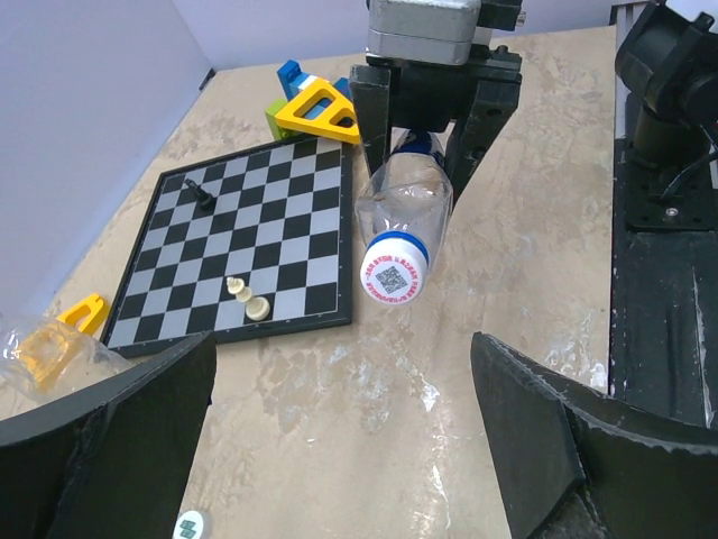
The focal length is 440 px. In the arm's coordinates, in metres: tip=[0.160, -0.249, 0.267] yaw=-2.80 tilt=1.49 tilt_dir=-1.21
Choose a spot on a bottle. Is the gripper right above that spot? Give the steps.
Bottle: at (405, 207)
Going straight down, the gripper lands at: (454, 489)
Offset right in the picture ≈ 0.020 m, ignoring height (the point only appears left of the landing spot because of the viewpoint)
Offset up in the picture ≈ 0.092 m
Picture right, in the arm's axes = (cos(yaw), sin(yaw)) = (cos(-2.80), sin(-2.80)) = (-0.942, -0.335)
Picture up, in the arm's axes = (-sin(yaw), cos(yaw)) = (0.335, -0.942)
Move = offset right · picture right + offset up · picture up = 0.020 · (-0.942, -0.335) + 0.092 · (0.335, -0.942) = (0.012, -0.093) m
Goal = tip + move = (0.160, -0.249) + (0.012, -0.093) = (0.172, -0.342) m
Length of the move = √(0.012² + (-0.093)²) = 0.094 m
Lined up (within 0.02 m)? 0.094 ≥ 0.02, so no
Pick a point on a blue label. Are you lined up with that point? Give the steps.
Blue label: at (415, 140)
Going straight down, the gripper lands at: (454, 489)
Offset right in the picture ≈ 0.027 m, ignoring height (the point only appears left of the landing spot because of the viewpoint)
Offset up in the picture ≈ 0.171 m
Picture right, in the arm's axes = (cos(yaw), sin(yaw)) = (cos(-2.80), sin(-2.80)) = (-0.942, -0.335)
Picture up, in the arm's axes = (-sin(yaw), cos(yaw)) = (0.335, -0.942)
Move = offset right · picture right + offset up · picture up = 0.027 · (-0.942, -0.335) + 0.171 · (0.335, -0.942) = (0.032, -0.170) m
Goal = tip + move = (0.160, -0.249) + (0.032, -0.170) = (0.192, -0.419) m
Length of the move = √(0.032² + (-0.170)²) = 0.173 m
Lined up (within 0.02 m)? 0.173 ≥ 0.02, so no
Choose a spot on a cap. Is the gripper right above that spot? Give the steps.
Cap: at (395, 266)
Going straight down, the gripper lands at: (454, 489)
Offset right in the picture ≈ 0.014 m, ignoring height (the point only appears left of the landing spot because of the viewpoint)
Offset up in the picture ≈ 0.049 m
Picture right, in the arm's axes = (cos(yaw), sin(yaw)) = (cos(-2.80), sin(-2.80)) = (-0.942, -0.335)
Picture up, in the arm's axes = (-sin(yaw), cos(yaw)) = (0.335, -0.942)
Move = offset right · picture right + offset up · picture up = 0.014 · (-0.942, -0.335) + 0.049 · (0.335, -0.942) = (0.003, -0.051) m
Goal = tip + move = (0.160, -0.249) + (0.003, -0.051) = (0.163, -0.300) m
Length of the move = √(0.003² + (-0.051)²) = 0.051 m
Lined up (within 0.02 m)? 0.051 ≥ 0.02, so no
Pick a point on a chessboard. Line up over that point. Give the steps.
Chessboard: at (275, 227)
Going straight down, the gripper lands at: (454, 489)
Offset right in the picture ≈ -0.175 m
Offset up in the picture ≈ 0.299 m
Picture right, in the arm's axes = (cos(yaw), sin(yaw)) = (cos(-2.80), sin(-2.80)) = (-0.942, -0.335)
Picture up, in the arm's axes = (-sin(yaw), cos(yaw)) = (0.335, -0.942)
Move = offset right · picture right + offset up · picture up = -0.175 · (-0.942, -0.335) + 0.299 · (0.335, -0.942) = (0.265, -0.223) m
Goal = tip + move = (0.160, -0.249) + (0.265, -0.223) = (0.425, -0.472) m
Length of the move = √(0.265² + (-0.223)²) = 0.346 m
Lined up already (within 0.02 m)? 0.346 ≥ 0.02, so no
